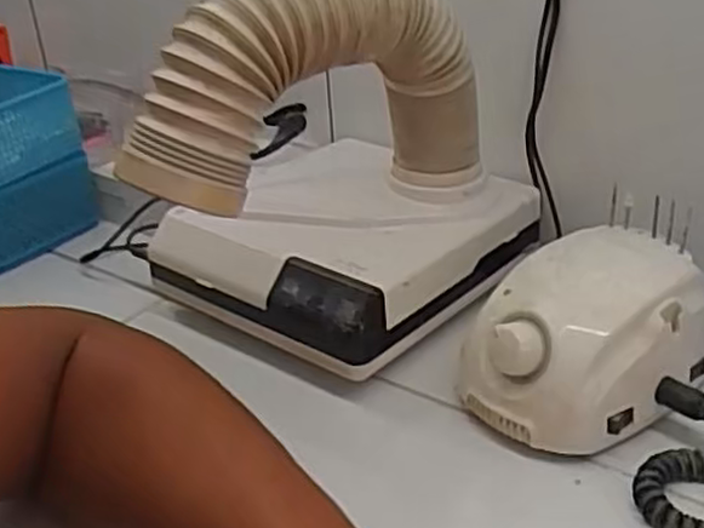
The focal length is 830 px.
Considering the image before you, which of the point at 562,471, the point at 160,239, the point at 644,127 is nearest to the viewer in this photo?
the point at 562,471

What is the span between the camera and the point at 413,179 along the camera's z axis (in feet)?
1.816

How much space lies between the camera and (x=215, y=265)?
1.769 feet

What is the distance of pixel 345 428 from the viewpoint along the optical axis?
0.497 m

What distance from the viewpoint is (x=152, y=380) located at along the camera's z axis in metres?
0.405

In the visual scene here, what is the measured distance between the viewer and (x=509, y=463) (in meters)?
0.444

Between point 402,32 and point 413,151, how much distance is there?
11.1 centimetres

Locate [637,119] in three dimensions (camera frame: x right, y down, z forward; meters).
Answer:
(0.225, -0.114, 0.636)

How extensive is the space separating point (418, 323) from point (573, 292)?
104 millimetres

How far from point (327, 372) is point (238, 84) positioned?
19.0 cm

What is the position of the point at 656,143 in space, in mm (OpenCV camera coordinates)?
(241, -96, 640)

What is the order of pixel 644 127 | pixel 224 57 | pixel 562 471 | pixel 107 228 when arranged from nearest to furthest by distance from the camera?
pixel 224 57
pixel 562 471
pixel 644 127
pixel 107 228

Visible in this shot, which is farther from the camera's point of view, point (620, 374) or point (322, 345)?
point (322, 345)

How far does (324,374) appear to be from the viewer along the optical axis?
1.673ft

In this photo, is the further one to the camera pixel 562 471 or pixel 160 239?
pixel 160 239

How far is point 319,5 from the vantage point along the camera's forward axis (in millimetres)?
410

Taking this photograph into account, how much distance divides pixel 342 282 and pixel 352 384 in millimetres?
63

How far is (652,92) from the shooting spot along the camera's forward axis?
2.017 feet

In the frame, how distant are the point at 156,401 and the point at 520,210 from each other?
291 mm

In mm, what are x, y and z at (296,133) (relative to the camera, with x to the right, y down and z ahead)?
(-44, -105, 679)

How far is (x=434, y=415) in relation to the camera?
0.482 meters

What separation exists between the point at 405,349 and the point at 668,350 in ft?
0.517
